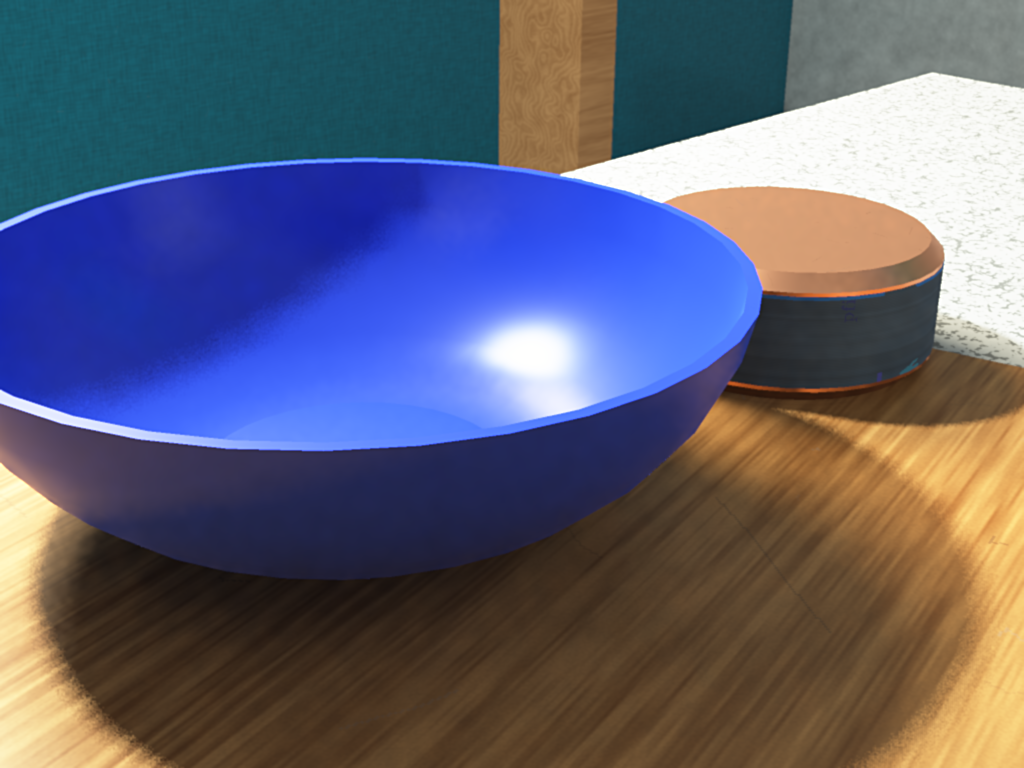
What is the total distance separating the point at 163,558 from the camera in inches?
12.08

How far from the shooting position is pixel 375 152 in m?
3.329

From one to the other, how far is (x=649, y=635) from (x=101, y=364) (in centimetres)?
15.2

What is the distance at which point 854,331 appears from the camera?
1.222 feet

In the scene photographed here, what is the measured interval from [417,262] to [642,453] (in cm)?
14.2

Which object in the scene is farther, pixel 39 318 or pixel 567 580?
pixel 39 318

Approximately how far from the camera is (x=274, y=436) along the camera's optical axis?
0.351 metres

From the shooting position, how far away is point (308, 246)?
394 millimetres

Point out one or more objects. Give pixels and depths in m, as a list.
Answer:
- can [828, 288]: 0.367 m

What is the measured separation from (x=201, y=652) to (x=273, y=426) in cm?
9.0

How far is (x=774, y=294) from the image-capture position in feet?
1.208

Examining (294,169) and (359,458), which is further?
(294,169)

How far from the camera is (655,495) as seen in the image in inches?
13.16

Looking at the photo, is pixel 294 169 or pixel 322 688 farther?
pixel 294 169

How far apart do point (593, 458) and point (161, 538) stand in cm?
7.8

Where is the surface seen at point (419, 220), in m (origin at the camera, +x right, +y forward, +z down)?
(-0.025, 0.396, -0.044)

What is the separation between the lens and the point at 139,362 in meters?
0.360

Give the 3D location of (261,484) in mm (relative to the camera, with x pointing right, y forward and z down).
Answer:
(-41, 242, 16)
